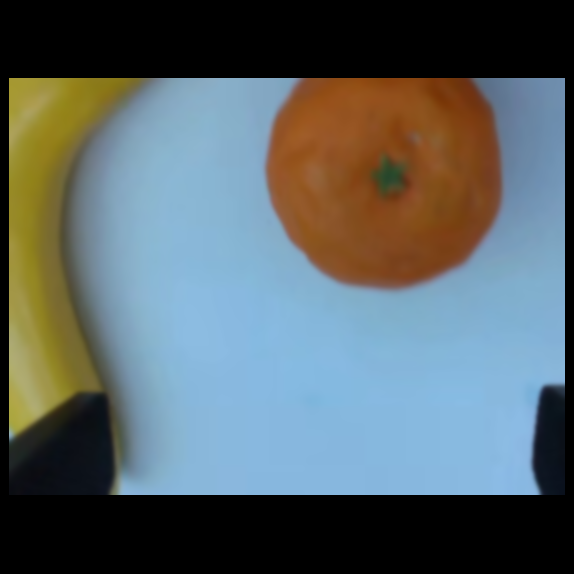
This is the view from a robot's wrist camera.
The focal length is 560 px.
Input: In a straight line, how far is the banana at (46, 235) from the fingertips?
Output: 13.6 centimeters
